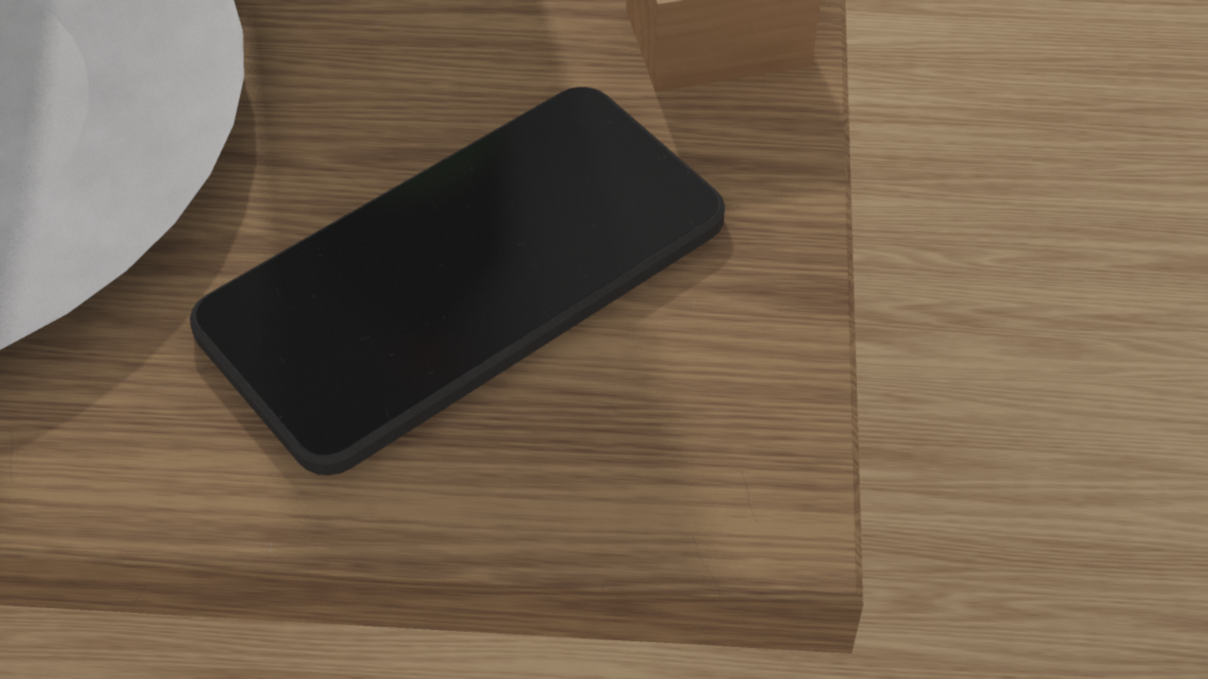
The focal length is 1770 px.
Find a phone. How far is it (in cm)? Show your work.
Position in the image: (453, 277)
Endpoints: (246, 402), (657, 139)
Span in the image = sqrt((657 - 246)^2 + (402 - 139)^2) = 488 px
Physical span ≈ 14.4 cm
Distance = focal length * physical span / span in the image = 1770 * 14.4 / 488 = 52.2 cm
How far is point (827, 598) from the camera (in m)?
0.440
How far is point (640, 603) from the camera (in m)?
0.446
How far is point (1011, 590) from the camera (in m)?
1.205
